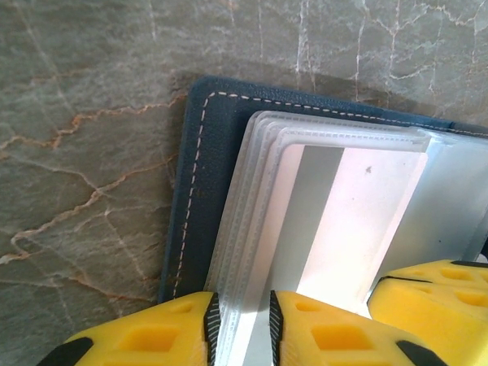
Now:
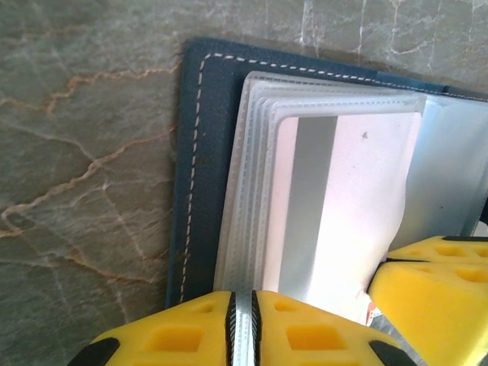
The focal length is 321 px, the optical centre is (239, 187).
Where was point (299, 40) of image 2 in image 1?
[295, 70]
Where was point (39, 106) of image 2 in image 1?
[46, 142]
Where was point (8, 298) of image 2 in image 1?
[16, 315]
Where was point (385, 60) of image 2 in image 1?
[384, 85]
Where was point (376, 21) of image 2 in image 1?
[373, 49]
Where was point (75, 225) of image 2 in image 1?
[78, 249]
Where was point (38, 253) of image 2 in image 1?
[44, 274]
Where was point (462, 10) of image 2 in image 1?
[463, 33]
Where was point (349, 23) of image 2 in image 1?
[345, 53]
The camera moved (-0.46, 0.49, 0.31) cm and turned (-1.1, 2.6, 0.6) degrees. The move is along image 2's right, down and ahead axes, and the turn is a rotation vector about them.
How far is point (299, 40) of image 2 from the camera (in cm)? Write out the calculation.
Match in image 1: (295, 70)
Lens distortion: small
Corrected for the turn = (295, 70) rotated by (1.1, -2.6, -0.6) degrees = (279, 63)
Disparity in y = 63 - 40 = 23 px
Pixels from centre = 63 - 187 = -124 px
Depth = (focal length * move down - pixels from centre * move ahead) / disparity = (321 * 0.49 - (-124) * 0.31) / 23 = (157.29 - (-38.44)) / 23 = 195.73 / 23 = 8.5 cm
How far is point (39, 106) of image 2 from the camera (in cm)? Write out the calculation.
Match in image 1: (46, 142)
Lens distortion: small
Corrected for the turn = (46, 142) rotated by (1.1, -2.6, -0.6) degrees = (24, 136)
Disparity in y = 136 - 106 = 30 px
Pixels from centre = 136 - 187 = -51 px
Depth = (focal length * move down - pixels from centre * move ahead) / disparity = (321 * 0.49 - (-51) * 0.31) / 30 = (157.29 - (-15.81)) / 30 = 173.1 / 30 = 5.8 cm
